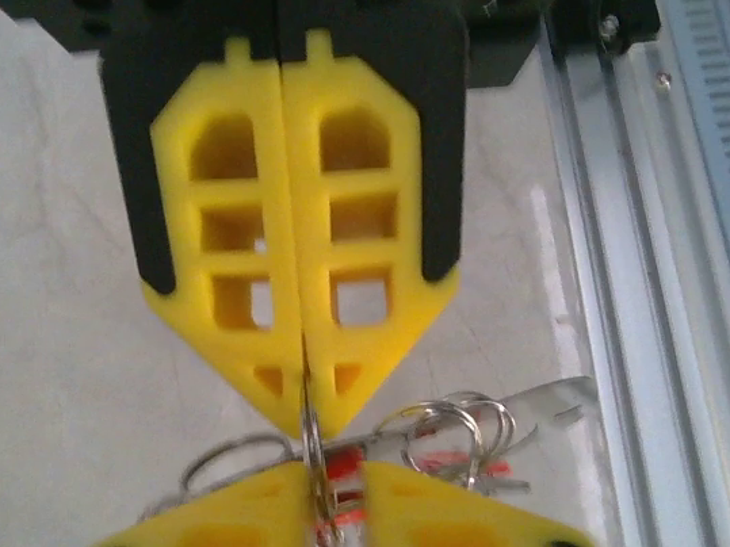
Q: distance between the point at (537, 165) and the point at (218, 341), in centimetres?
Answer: approx. 31.4 centimetres
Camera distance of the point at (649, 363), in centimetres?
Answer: approx. 31.6 centimetres
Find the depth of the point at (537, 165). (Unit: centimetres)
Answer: approx. 35.7 centimetres
